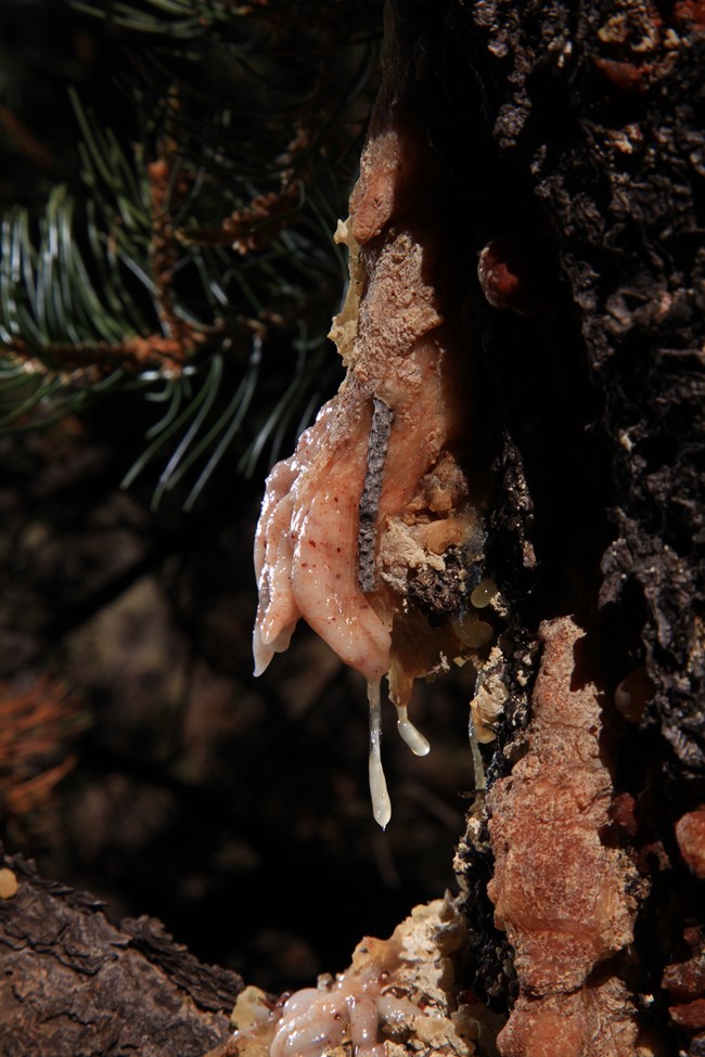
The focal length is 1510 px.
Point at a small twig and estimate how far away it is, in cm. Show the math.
Location: (373, 492)
Endpoints: (362, 592), (382, 401)
Size in the image = sqrt((382 - 362)^2 + (592 - 401)^2) = 192 px
Actual size ≈ 3.7 cm
Distance = focal length * actual size / size in the image = 1510 * 3.7 / 192 = 29.1 cm
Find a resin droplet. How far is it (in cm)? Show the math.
Location: (376, 759)
Endpoints: (372, 679), (383, 828)
Size in the image = sqrt((383 - 372)^2 + (828 - 679)^2) = 149 px
Actual size ≈ 3.1 cm
Distance = focal length * actual size / size in the image = 1510 * 3.1 / 149 = 31.4 cm
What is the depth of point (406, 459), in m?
0.294
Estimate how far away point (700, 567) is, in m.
0.247
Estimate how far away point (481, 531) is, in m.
0.295
